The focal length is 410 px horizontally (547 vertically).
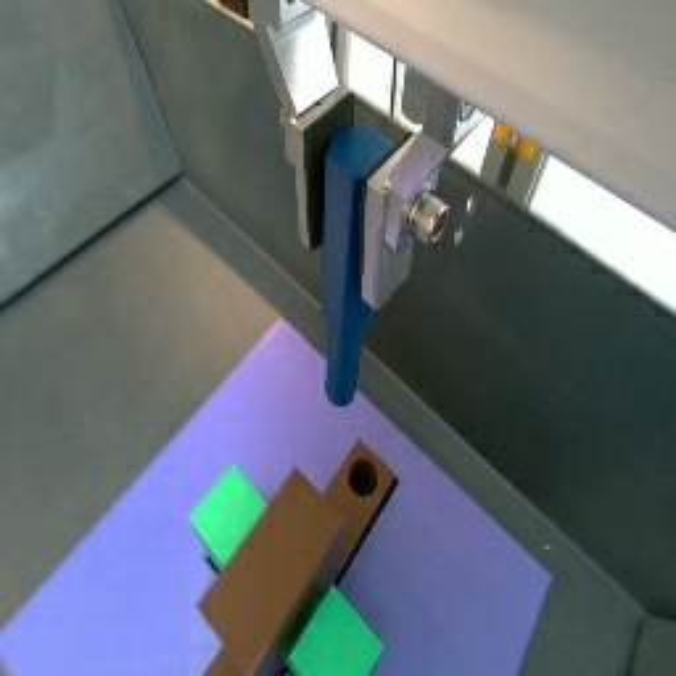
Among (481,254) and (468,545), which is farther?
(481,254)

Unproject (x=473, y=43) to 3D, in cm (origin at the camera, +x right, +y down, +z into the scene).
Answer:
(2.3, -3.6, 6.6)

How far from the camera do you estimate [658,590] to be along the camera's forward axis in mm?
285

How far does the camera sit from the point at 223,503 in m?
0.210

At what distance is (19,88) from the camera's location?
397 mm

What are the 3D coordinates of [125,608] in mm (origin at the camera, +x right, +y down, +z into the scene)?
(-118, 117, 235)

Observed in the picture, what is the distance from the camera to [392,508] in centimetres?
26.7

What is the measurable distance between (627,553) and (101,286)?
48.0cm

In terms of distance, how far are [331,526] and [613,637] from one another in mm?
245

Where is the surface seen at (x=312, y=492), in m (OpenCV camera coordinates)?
(-0.008, 0.053, 0.188)

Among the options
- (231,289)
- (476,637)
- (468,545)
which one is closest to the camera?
(476,637)

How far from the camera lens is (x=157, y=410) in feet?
1.150

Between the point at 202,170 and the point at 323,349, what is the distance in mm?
215

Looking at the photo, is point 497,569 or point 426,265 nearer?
point 497,569

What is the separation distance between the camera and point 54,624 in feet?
0.753

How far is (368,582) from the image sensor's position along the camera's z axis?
246 mm

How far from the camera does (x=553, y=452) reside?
304 millimetres

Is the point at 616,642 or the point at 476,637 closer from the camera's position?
the point at 476,637

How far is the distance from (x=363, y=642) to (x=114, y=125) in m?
0.455

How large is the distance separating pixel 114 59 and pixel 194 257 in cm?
19.0

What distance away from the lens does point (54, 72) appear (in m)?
0.414

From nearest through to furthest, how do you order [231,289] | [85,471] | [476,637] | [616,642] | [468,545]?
[476,637] < [468,545] < [616,642] < [85,471] < [231,289]

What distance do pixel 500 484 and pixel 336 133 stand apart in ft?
0.916
